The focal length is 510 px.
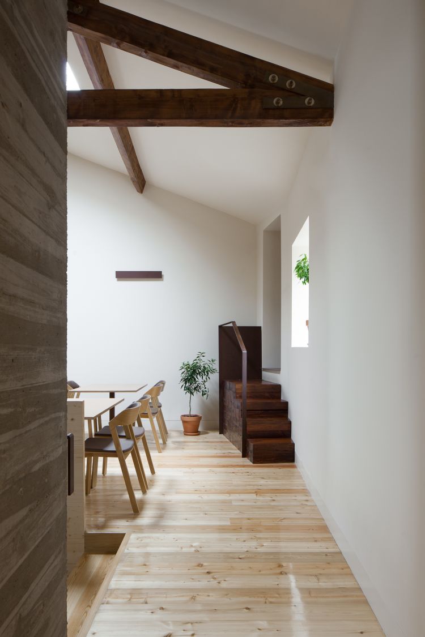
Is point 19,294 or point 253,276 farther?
point 253,276

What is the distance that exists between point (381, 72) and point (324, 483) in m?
2.71

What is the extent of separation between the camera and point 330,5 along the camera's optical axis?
2939 millimetres

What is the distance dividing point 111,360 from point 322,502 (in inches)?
175

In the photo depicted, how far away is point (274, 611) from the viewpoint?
2373 mm

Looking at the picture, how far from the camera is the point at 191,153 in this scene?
18.6 feet

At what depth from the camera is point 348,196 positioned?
2.94 m

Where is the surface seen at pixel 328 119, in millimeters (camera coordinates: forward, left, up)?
(3473, -793, 1359)

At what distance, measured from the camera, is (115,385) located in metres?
6.46

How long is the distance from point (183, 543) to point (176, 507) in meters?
0.70

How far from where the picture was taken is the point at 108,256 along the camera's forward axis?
7.51 metres

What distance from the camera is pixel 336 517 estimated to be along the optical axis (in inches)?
127

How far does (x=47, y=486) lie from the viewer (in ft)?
4.70

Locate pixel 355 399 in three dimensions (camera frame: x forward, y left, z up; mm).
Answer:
(2756, -773, -438)

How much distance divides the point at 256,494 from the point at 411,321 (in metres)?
2.73

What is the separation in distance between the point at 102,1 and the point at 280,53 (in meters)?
1.43

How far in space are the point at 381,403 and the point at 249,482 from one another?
2538mm

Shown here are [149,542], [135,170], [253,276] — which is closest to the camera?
[149,542]

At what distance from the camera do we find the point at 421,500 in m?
1.77

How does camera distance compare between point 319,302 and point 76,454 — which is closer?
point 76,454

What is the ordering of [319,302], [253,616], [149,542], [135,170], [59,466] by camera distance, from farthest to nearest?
[135,170] → [319,302] → [149,542] → [253,616] → [59,466]

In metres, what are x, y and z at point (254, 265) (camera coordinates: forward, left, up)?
(7.71, -0.64, 0.81)

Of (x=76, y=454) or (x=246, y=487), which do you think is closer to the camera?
(x=76, y=454)
